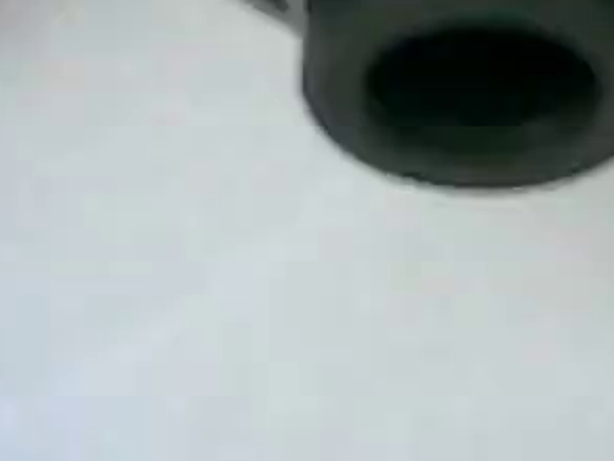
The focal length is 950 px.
pixel (150, 70) depth - 0.118 m.
distance camera to pixel (144, 361) - 0.135 m.
distance camera to pixel (38, 129) - 0.121 m.
pixel (144, 361)–pixel (83, 114) distance - 0.037 m.
